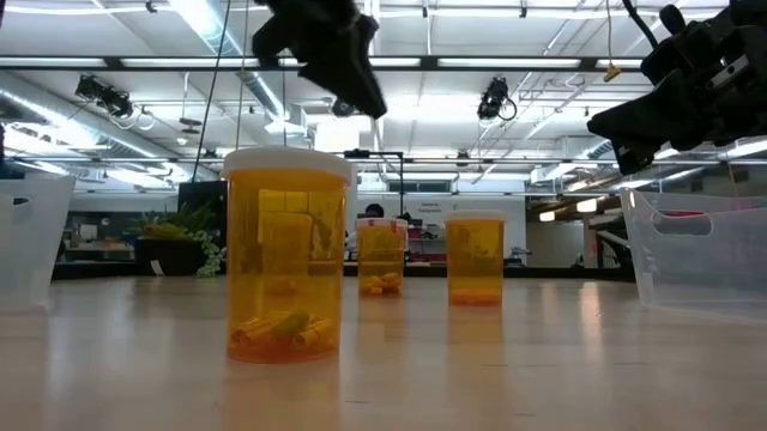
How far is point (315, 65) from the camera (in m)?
0.32
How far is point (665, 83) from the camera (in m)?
0.36
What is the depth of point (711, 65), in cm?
36.4
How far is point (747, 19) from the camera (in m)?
0.38
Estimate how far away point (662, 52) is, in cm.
39.4
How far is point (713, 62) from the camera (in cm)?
36.5
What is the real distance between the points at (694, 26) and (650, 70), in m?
0.06
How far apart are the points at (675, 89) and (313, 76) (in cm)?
32.5
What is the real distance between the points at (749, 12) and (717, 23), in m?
0.05
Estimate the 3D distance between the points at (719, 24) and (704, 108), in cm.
8.8
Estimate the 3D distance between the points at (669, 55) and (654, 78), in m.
0.03
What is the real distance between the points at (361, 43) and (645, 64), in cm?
30.6
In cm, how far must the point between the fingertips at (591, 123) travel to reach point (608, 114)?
1.6
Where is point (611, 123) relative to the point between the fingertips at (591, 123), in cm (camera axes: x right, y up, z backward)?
1.2, -0.3, 1.3
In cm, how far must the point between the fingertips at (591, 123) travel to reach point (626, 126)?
3.0
